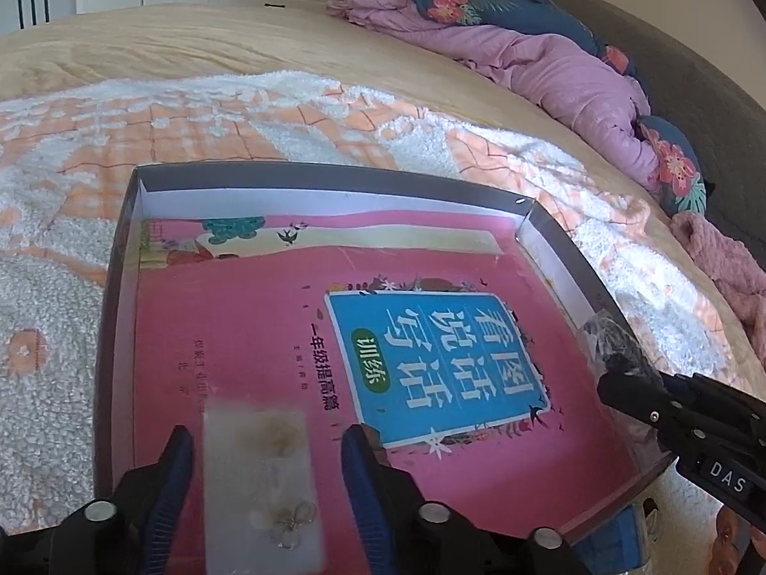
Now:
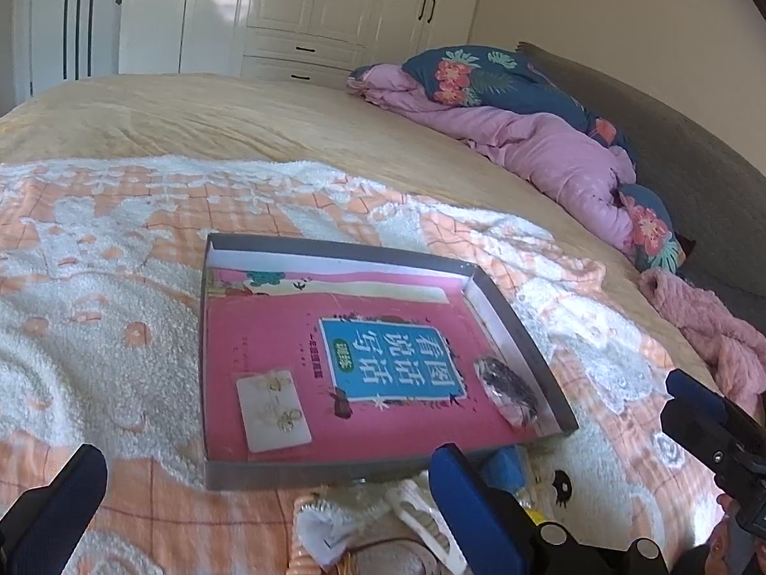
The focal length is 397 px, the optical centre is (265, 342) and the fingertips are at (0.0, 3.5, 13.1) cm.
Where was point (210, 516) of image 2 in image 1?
out of view
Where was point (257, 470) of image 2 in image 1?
out of view
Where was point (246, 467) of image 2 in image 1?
out of view
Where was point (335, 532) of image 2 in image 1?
out of view
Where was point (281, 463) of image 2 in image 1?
out of view
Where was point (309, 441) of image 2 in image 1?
[323, 559]
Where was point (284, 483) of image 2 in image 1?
out of view
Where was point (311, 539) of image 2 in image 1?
out of view
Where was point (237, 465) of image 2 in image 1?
out of view
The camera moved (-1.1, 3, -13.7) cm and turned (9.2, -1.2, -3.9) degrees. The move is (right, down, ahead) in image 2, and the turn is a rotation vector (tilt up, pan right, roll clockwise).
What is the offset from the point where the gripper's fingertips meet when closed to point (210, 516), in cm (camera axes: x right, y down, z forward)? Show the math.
Match in image 1: out of view, so can't triangulate
Depth ≈ 21.0 cm
Right of the camera ≈ -3.1 cm
Down from the camera ≈ 9.9 cm
Offset = (right, down, depth) - fingertips = (-3.1, 9.9, 21.0) - (0.0, 3.5, 13.1) = (-3.1, 6.4, 7.9) cm
Between the fingers? no
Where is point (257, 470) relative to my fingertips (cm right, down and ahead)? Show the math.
Match in image 1: out of view, so can't triangulate
Depth ≈ 20.6 cm
Right of the camera ≈ -0.4 cm
Down from the camera ≈ 6.9 cm
Offset = (right, down, depth) - fingertips = (-0.4, 6.9, 20.6) - (0.0, 3.5, 13.1) = (-0.4, 3.4, 7.5) cm
Between the fingers? no
